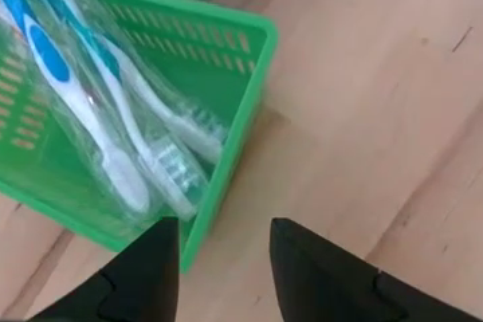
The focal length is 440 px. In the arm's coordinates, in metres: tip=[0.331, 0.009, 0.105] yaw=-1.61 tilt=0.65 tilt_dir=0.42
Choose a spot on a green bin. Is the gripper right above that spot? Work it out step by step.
Green bin: pixel (106, 121)
Spot straight below the gripper: (283, 253)
Error right in the image: about -0.072 m
Error up in the image: about 0.060 m
Image right, in the arm's axes = (cos(yaw), sin(yaw)) = (cos(-1.61), sin(-1.61)) = (-0.039, -0.999)
Image up, in the arm's axes = (-sin(yaw), cos(yaw)) = (0.999, -0.039)
Move = error right * image right + error up * image up = -0.072 * (-0.039, -0.999) + 0.060 * (0.999, -0.039) = (0.063, 0.070) m
New position = tip + move = (0.331, 0.009) + (0.063, 0.070) = (0.394, 0.079) m
Distance to move = sqrt(0.063^2 + 0.070^2) = 0.094 m
Lined up (within 0.02 m)? 0.094 >= 0.02, so no
